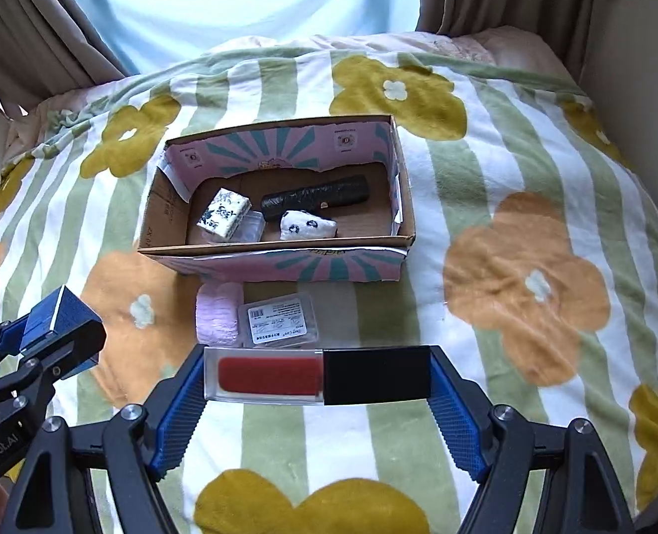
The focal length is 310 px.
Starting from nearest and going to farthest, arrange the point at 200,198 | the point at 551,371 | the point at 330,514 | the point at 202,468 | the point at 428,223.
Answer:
the point at 330,514 → the point at 202,468 → the point at 551,371 → the point at 428,223 → the point at 200,198

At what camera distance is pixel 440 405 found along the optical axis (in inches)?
3.61

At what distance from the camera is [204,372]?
0.098 m

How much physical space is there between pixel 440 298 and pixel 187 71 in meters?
0.724

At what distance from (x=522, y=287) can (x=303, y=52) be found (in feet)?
2.039

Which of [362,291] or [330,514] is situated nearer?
[330,514]

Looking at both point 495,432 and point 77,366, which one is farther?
point 77,366

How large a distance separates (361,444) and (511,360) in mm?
201

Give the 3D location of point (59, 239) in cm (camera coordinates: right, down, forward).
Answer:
(-52.6, -5.6, 42.3)

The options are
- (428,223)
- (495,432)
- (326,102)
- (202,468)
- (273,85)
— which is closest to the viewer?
(495,432)

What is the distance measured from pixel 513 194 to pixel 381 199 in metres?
0.203

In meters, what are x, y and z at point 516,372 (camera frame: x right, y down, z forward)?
(0.225, 0.124, 0.299)

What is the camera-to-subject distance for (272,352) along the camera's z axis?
0.104 metres

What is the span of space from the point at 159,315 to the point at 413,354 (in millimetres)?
382

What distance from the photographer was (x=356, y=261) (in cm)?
34.4

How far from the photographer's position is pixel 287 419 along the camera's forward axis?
310 mm

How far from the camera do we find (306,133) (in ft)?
1.181

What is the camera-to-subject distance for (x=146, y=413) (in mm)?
68

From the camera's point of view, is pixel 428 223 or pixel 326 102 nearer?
pixel 428 223

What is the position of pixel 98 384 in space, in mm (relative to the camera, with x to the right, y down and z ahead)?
(-327, 168, 320)

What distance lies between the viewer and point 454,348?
332 millimetres

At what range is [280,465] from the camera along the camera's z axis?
0.273 m

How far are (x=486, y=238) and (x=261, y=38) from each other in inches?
26.81
